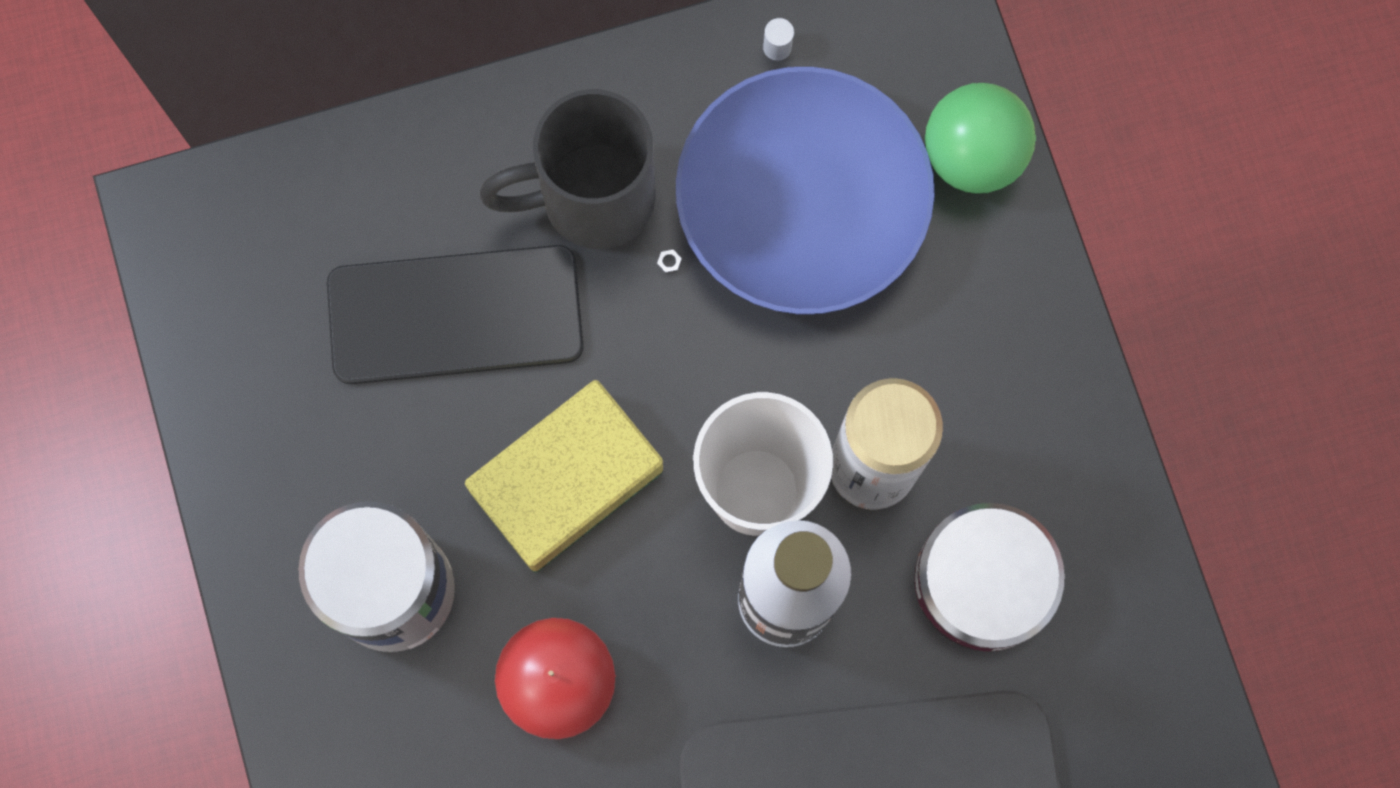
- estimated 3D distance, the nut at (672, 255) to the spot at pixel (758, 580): 0.26 m
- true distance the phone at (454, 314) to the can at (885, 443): 0.30 m
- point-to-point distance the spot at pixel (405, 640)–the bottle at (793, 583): 0.25 m
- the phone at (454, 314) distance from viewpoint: 1.24 m
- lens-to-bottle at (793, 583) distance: 1.03 m
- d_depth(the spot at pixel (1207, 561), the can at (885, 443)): 0.76 m
